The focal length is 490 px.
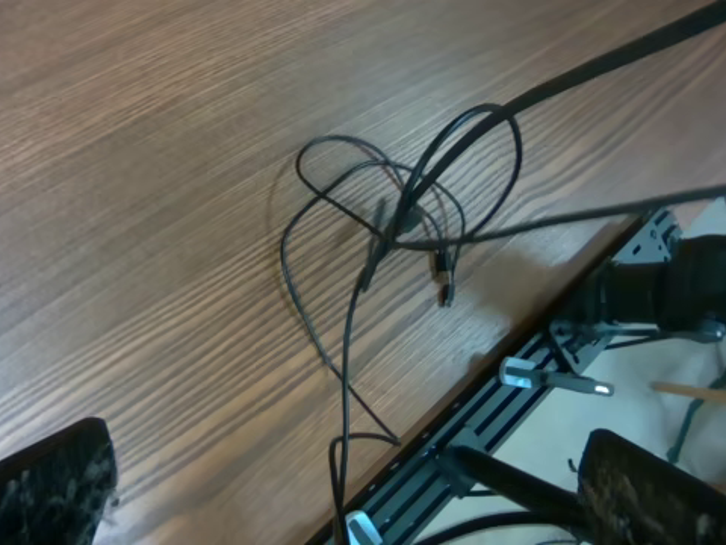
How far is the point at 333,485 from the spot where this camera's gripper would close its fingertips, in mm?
353

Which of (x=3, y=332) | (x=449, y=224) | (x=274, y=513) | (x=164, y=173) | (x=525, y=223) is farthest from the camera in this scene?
(x=525, y=223)

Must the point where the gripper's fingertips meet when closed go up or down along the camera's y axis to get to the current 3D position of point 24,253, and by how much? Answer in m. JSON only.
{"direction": "up", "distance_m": 0.047}

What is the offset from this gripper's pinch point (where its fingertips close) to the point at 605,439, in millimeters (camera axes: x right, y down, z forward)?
(46, -4, -7)

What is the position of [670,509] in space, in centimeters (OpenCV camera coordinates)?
(4.4, 3.4, 7.0)

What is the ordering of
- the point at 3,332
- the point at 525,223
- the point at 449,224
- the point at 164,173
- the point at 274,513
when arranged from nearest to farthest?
the point at 3,332 → the point at 164,173 → the point at 274,513 → the point at 449,224 → the point at 525,223

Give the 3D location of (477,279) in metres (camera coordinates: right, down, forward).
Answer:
(0.112, 0.007, 0.486)

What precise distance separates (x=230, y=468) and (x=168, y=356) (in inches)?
3.97

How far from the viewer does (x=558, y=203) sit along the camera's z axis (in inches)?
21.11

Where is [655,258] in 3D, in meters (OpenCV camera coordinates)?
(0.328, -0.016, 0.553)

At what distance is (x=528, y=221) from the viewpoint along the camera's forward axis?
51.7 cm

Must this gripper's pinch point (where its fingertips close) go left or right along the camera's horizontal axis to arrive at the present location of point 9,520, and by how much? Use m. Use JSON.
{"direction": "left", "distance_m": 0.046}

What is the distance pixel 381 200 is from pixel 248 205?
0.12 meters

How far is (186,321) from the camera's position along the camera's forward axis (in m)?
0.37

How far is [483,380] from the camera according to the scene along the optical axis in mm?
470

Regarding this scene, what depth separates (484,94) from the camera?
0.50m

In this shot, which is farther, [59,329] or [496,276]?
[496,276]

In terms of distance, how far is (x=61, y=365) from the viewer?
335 millimetres

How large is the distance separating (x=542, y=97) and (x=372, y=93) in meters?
0.20

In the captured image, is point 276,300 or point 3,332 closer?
point 3,332

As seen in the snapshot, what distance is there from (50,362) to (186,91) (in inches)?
8.77

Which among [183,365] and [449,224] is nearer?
[183,365]

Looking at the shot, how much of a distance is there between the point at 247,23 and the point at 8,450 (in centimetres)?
36.3

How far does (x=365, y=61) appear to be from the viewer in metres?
0.45

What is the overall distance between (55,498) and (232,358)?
0.31 m

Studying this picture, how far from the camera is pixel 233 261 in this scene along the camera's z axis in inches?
15.28

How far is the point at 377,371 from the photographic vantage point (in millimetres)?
437
